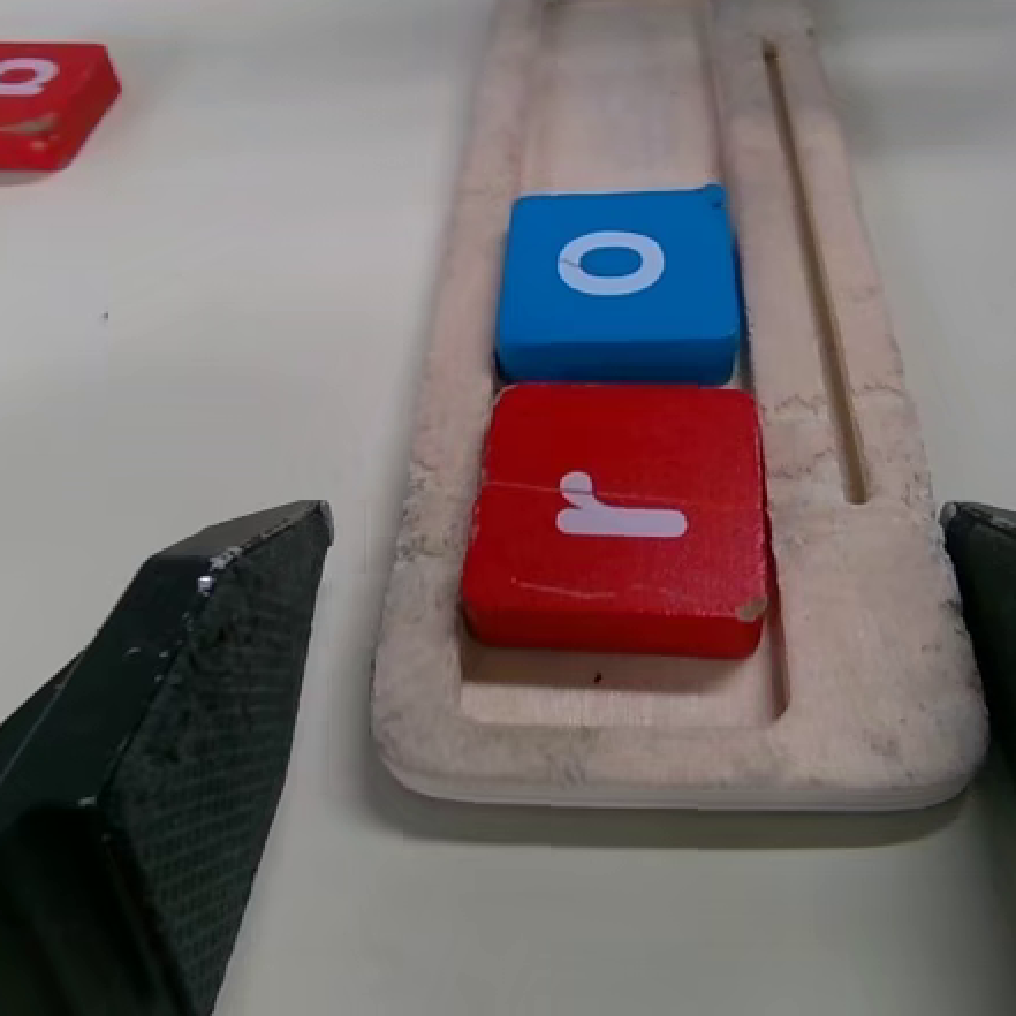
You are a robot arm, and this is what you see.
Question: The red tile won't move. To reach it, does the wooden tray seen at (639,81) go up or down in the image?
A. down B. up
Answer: A. down

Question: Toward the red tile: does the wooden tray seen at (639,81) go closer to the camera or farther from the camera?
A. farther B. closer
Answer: B. closer

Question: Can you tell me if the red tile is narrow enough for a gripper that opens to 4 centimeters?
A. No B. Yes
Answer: B. Yes

